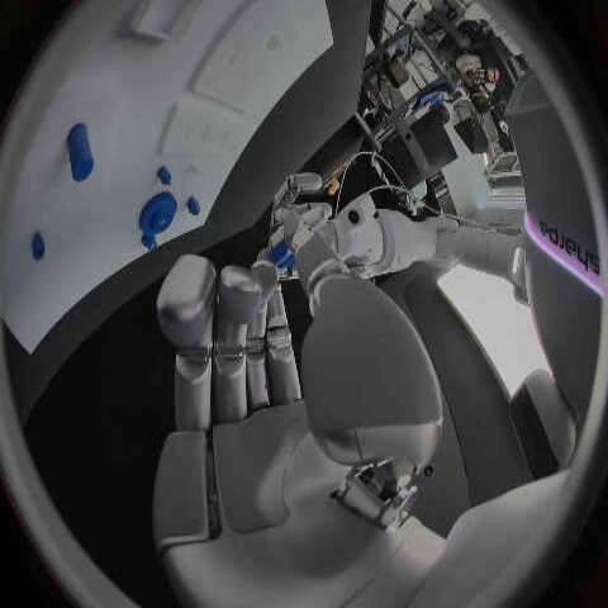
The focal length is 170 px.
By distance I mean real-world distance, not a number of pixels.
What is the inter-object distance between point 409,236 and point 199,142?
14.19 inches

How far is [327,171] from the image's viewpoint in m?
1.207

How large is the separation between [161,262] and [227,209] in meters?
0.200

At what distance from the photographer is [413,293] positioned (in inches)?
79.16

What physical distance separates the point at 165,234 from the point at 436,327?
2162mm

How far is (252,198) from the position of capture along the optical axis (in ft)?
1.587

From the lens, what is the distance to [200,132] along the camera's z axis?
14.2 cm

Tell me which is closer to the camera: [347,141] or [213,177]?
[213,177]

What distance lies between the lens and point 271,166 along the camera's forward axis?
0.405m

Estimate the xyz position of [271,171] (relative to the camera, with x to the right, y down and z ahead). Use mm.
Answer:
(-79, -306, 434)

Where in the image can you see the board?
(242,65)

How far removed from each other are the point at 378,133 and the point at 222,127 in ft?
3.522

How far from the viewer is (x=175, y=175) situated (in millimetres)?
167

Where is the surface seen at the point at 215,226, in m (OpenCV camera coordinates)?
(-0.230, -0.172, 0.420)

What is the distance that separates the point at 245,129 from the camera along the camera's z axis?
0.205 m

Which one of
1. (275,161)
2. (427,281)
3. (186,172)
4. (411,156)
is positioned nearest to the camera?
(186,172)

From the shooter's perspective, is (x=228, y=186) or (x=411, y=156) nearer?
(x=228, y=186)

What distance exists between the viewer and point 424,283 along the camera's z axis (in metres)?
1.939
